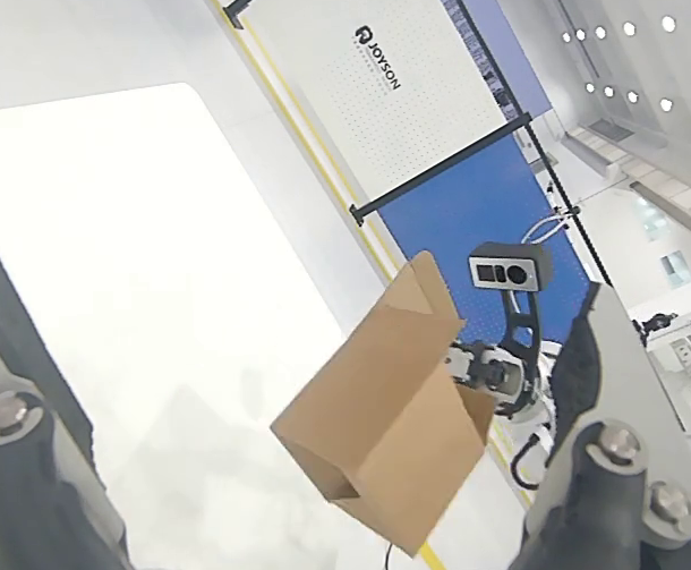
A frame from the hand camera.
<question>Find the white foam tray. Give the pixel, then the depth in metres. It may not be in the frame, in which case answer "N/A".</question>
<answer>N/A</answer>
